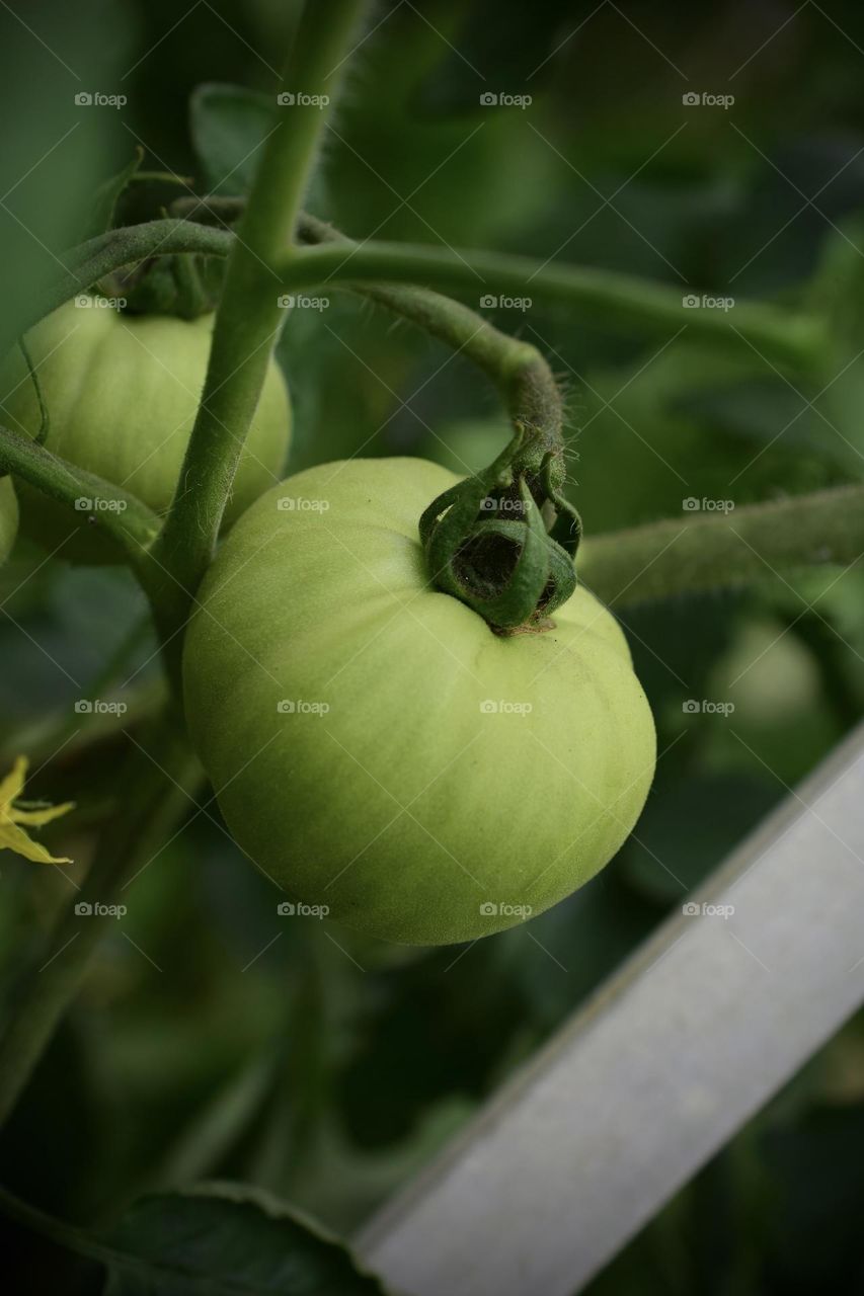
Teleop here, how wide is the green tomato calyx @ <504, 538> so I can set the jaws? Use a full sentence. The width across the green tomato calyx @ <504, 538> works out to 2.3 centimeters.
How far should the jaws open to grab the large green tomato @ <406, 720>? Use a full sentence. The physical width of the large green tomato @ <406, 720> comes out to 7.1 centimeters.
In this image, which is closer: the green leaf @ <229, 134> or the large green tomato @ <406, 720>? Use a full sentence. Of the green leaf @ <229, 134> and the large green tomato @ <406, 720>, the camera is closer to the large green tomato.
